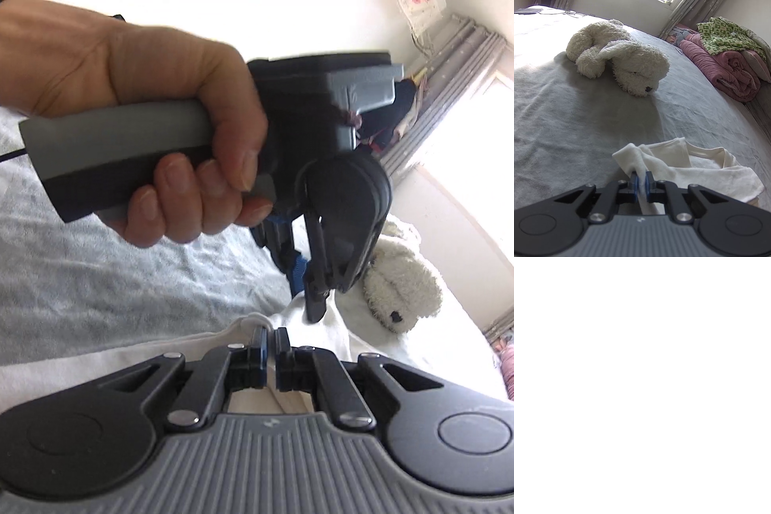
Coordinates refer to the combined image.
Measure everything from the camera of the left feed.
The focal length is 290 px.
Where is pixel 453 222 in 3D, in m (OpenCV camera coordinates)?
(1.632, -0.297, 2.044)

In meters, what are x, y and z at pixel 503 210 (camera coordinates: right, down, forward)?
(2.114, -0.416, 1.854)

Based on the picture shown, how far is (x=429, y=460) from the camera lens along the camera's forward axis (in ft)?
0.121

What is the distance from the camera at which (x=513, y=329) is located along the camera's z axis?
1.461m

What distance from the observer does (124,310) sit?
6.48 inches

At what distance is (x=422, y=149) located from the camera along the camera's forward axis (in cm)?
211.0

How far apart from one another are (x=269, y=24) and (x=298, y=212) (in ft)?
5.969

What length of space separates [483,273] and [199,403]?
2567mm

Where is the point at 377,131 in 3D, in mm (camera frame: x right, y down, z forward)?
(977, -1037, 2116)

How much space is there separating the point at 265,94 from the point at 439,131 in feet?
8.777

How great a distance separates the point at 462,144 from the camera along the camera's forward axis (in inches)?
80.73

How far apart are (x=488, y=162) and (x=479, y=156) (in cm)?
9.3

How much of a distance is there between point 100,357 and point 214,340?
68 mm

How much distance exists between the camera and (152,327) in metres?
0.169

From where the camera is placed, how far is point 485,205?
6.420ft

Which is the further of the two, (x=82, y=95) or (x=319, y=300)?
(x=319, y=300)

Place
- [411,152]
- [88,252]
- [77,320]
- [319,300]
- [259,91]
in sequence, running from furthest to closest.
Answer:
[411,152] → [319,300] → [88,252] → [77,320] → [259,91]

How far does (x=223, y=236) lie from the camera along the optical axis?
0.293m

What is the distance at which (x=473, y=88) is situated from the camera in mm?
1742

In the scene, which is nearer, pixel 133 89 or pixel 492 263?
pixel 133 89

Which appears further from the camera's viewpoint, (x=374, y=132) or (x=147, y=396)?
(x=374, y=132)

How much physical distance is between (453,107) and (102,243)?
2754 mm

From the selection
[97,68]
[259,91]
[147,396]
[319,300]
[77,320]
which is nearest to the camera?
[147,396]
